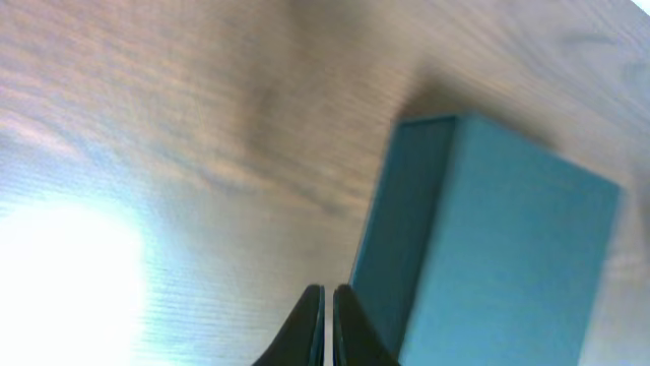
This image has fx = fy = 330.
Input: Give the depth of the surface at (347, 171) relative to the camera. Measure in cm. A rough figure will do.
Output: 29
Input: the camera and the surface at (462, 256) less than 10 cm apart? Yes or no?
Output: No
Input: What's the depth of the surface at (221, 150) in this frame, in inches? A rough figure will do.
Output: 10
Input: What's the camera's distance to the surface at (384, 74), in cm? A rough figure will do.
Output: 30
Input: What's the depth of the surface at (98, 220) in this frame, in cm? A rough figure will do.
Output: 22
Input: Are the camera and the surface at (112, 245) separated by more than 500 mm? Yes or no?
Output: No
